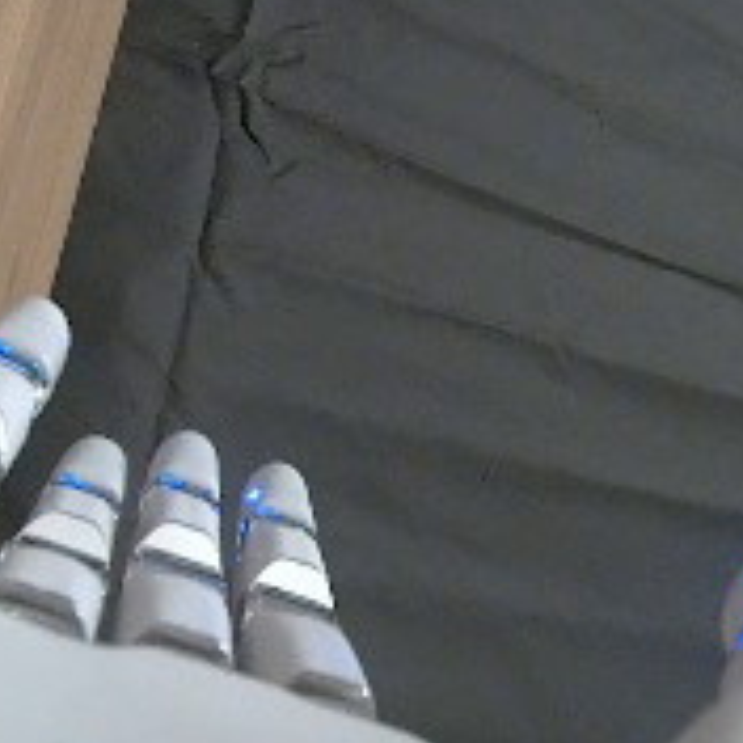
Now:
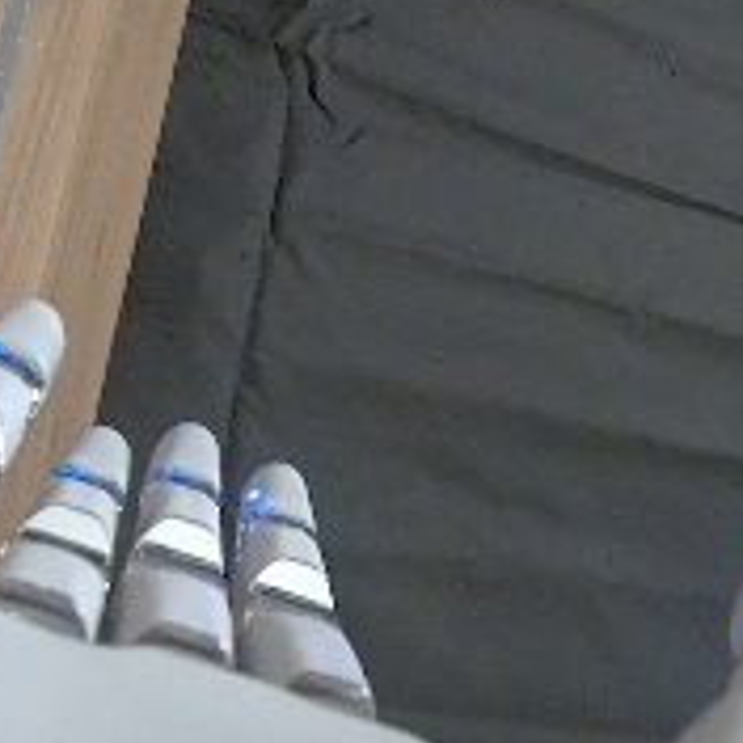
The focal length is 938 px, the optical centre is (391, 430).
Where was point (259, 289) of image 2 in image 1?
[187, 316]
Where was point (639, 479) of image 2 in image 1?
[558, 512]
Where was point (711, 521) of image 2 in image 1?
[628, 555]
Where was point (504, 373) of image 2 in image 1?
[428, 406]
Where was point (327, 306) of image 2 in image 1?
[254, 334]
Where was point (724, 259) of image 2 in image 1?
[644, 301]
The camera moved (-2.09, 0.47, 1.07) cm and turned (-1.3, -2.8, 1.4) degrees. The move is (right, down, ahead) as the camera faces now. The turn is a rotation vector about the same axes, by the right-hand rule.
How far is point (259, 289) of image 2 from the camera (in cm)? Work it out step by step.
In image 1: (187, 316)
Lens distortion: small, but non-square pixels can throw off triangulation
Depth ≈ 63.1 cm
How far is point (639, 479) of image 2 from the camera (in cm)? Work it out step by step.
In image 1: (558, 512)
Lens distortion: small
Without the rotation = (558, 512) rotated by (1.3, 2.8, -1.4) degrees = (607, 487)
Parallax in x = 607 - 639 = -32 px
Pixels from centre = 607 - 391 = 216 px
Depth = (focal length · move right - pixels from centre · move ahead) / parallax = (938 · (-2.09) - 216 · 1.07) / (-32) = (-1960.42 - 231.12) / (-32) = -2191.54 / (-32) = 68.5 cm
